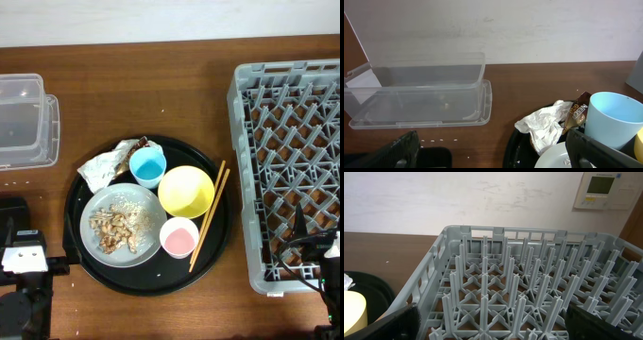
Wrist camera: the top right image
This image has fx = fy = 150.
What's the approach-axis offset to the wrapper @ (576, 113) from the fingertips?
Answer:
Approx. 169 mm.
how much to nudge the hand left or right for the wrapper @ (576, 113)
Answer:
161 mm right.
